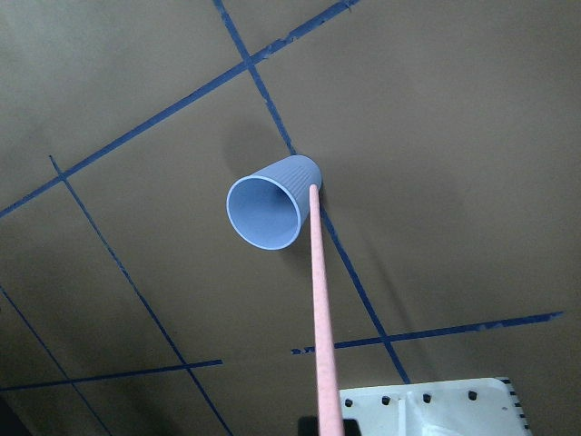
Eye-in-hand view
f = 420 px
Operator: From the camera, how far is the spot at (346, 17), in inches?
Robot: 16.4 in.
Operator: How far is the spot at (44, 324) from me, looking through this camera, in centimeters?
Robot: 91.7 cm.
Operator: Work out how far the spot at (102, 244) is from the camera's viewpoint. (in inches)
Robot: 28.4 in.
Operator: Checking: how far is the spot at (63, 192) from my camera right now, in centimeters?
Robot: 70.0 cm.
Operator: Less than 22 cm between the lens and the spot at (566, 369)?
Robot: No.
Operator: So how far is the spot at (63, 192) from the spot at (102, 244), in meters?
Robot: 0.107 m.
